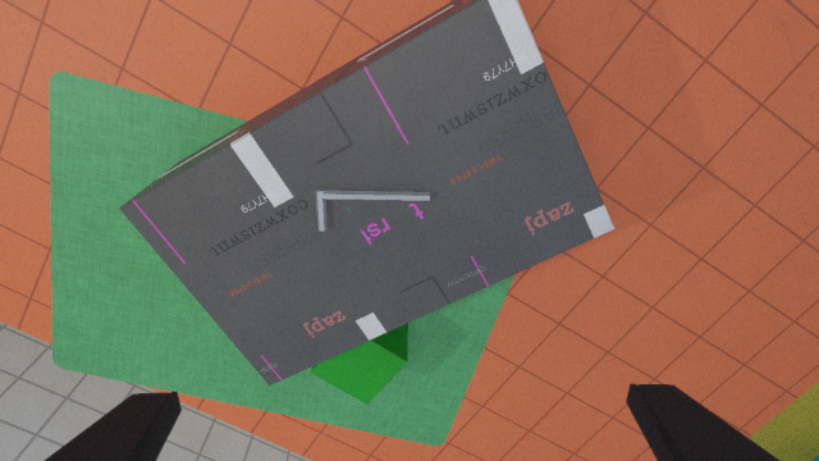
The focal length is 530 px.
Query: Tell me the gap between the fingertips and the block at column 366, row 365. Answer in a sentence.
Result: The Euclidean distance from the gripper fingertips to the block at column 366, row 365 is 26.7 cm.
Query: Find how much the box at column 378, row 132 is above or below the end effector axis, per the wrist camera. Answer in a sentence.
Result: Relative to where the jaws point in the wrist view, the box at column 378, row 132 is 0.4 cm up.
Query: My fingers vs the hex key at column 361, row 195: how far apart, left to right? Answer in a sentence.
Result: For the fingers to line up with the hex key at column 361, row 195, the hand should shift 2.0 cm left.
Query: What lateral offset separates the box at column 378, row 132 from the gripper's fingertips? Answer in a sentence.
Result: The left/right displacement of the box at column 378, row 132 relative to the tool tip is 1.1 cm left.
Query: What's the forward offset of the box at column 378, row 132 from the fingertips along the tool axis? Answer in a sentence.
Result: Projected onto the approach axis, the distance from the fingertips to the box at column 378, row 132 comes to 17.6 cm.
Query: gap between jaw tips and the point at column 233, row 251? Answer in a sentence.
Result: The point at column 233, row 251 lies roughly 20.9 cm from the fingertips.
